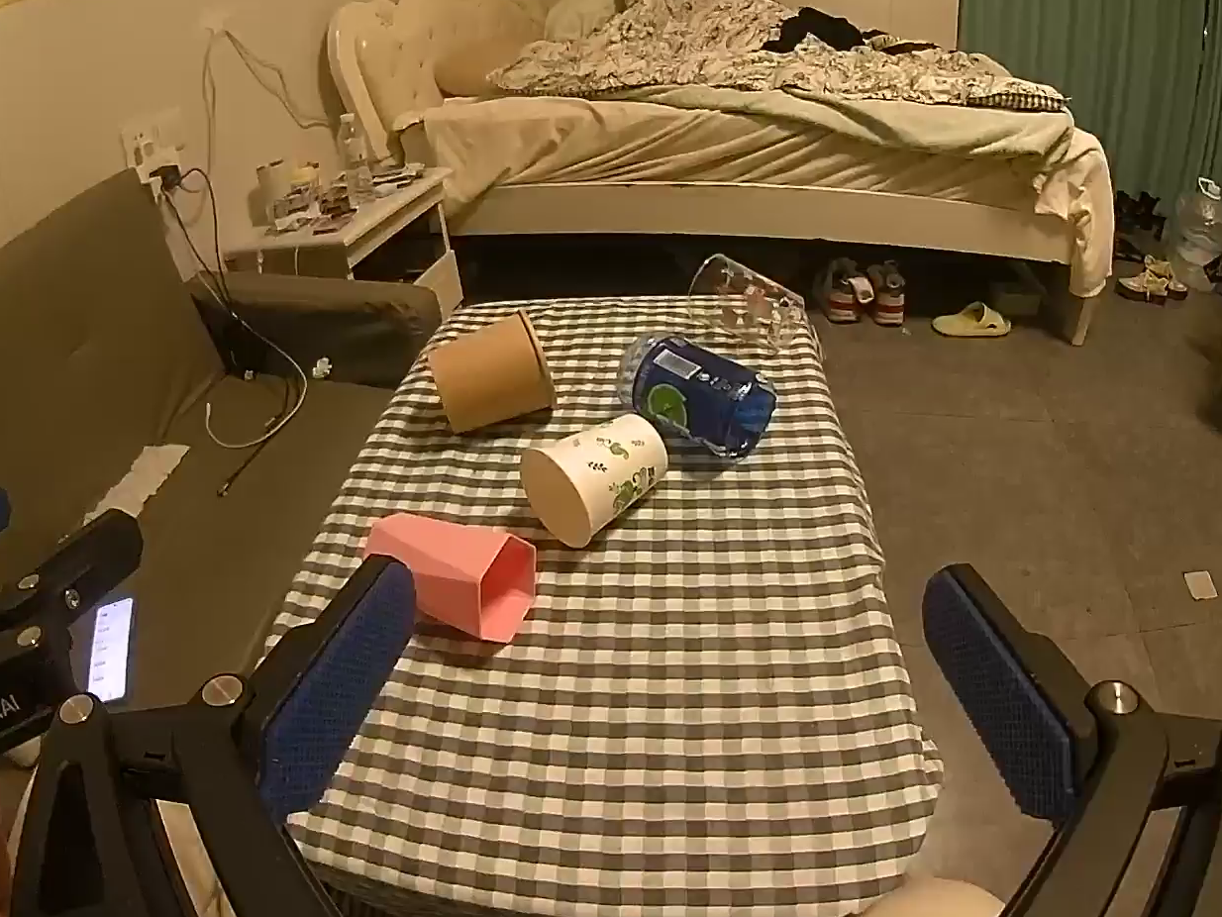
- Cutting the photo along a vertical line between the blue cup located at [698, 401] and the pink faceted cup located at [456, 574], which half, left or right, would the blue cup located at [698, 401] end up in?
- right
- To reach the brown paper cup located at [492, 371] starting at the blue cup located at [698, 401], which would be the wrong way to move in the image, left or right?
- right
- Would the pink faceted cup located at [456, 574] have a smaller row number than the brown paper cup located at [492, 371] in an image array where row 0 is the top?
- no
